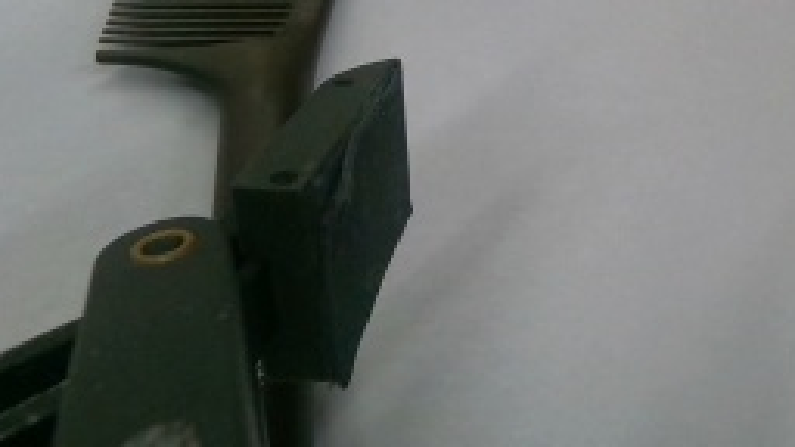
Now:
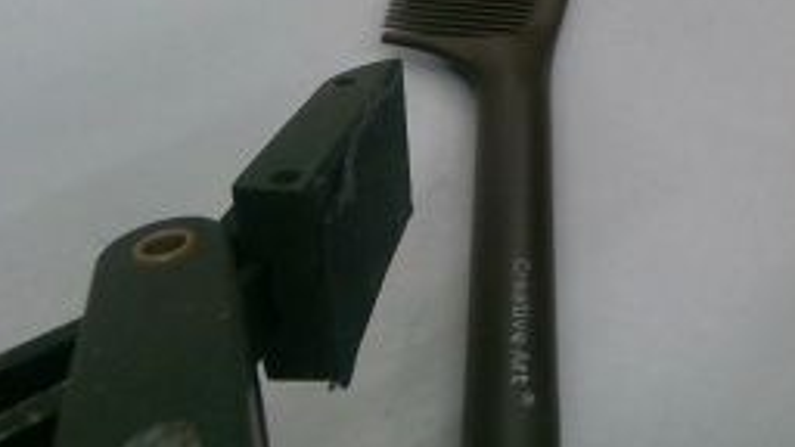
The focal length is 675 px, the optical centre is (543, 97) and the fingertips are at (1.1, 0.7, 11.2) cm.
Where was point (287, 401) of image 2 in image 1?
out of view
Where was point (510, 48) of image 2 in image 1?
[263, 53]
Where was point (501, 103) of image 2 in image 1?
[246, 120]
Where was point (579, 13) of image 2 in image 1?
[353, 4]
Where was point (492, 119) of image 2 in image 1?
[235, 138]
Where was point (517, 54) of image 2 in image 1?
[269, 60]
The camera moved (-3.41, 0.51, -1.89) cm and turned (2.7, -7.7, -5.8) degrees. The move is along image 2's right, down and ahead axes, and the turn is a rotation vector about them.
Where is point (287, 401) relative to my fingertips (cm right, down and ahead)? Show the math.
Same point in image 1: out of view, so can't triangulate
Depth ≈ 13.4 cm
Right of the camera = (x - centre x) * depth / focal length = (287 - 543) * 13.4 / 675 = -5.1 cm
Down from the camera = (y - centre y) * depth / focal length = (401 - 97) * 13.4 / 675 = 6.0 cm
From the fingertips = (right, down, depth) - fingertips = (-5.1, 6.0, 13.4) - (1.1, 0.7, 11.2) = (-6.2, 5.3, 2.2) cm
Between the fingers? no
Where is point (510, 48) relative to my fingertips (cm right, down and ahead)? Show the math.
Same point in image 1: (263, 53)
Lens distortion: small
Corrected for the turn = (263, 53) rotated by (-2.7, 7.7, 5.8) degrees = (369, 64)
Shift in x = 369 - 510 = -141 px
Pixels from centre = 369 - 543 = -174 px
Depth = (focal length * move right - pixels from centre * move ahead) / shift = (675 * (-3.41) - (-174) * (-1.89)) / (-141) = (-2301.75 - 328.86) / (-141) = -2630.61 / (-141) = 18.7 cm
Right of the camera = (x - centre x) * depth / focal length = (510 - 543) * 18.7 / 675 = -0.9 cm
Down from the camera = (y - centre y) * depth / focal length = (48 - 97) * 18.7 / 675 = -1.4 cm
From the fingertips = (right, down, depth) - fingertips = (-0.9, -1.4, 18.7) - (1.1, 0.7, 11.2) = (-2.0, -2.1, 7.5) cm
Between the fingers? no
